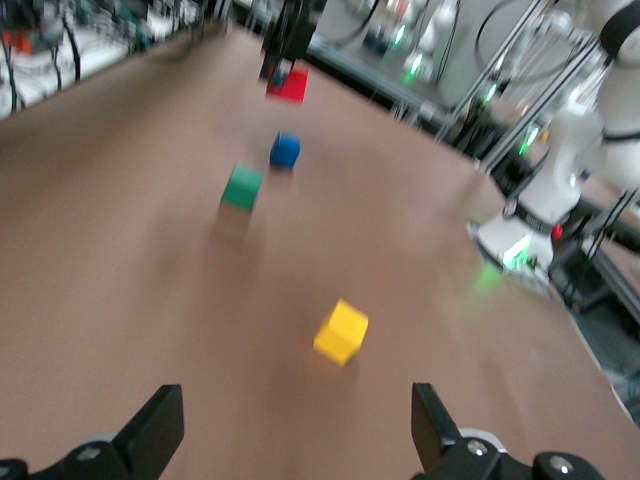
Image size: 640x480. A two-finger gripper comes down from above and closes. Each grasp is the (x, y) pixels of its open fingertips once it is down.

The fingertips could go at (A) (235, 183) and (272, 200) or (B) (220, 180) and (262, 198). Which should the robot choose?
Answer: B

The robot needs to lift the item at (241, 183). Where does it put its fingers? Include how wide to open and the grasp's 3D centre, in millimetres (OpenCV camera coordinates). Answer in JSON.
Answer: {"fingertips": [[221, 182], [260, 198]], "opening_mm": 69, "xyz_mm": [-137, -91, 651]}

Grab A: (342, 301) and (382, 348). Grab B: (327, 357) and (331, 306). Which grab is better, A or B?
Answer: B

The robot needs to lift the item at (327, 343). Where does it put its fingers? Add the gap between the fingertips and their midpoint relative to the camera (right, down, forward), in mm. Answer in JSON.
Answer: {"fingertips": [[311, 316], [365, 347]], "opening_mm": 84, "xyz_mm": [21, 117, 517]}

